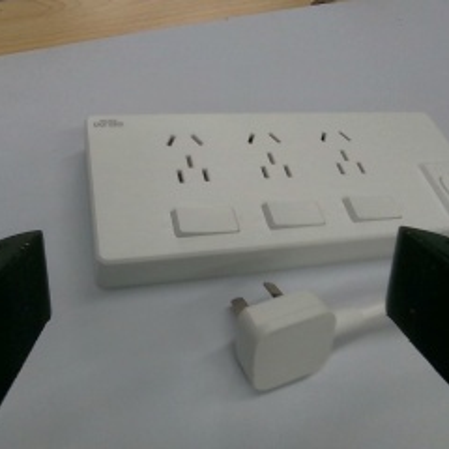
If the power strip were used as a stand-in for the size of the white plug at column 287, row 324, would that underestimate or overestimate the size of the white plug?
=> Overestimate
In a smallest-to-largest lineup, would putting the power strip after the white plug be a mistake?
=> No
